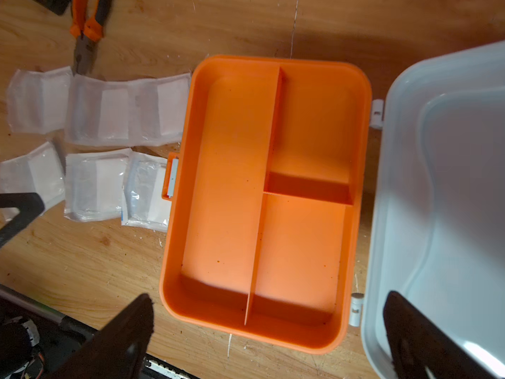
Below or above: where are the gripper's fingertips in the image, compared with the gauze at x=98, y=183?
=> below
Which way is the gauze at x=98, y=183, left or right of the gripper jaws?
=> left
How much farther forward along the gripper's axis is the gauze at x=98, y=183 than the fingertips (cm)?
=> 24.9 centimeters
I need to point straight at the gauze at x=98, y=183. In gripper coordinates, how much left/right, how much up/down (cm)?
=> left by 26.1 centimeters, then down by 9.1 centimeters
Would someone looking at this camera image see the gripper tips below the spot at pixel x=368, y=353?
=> no
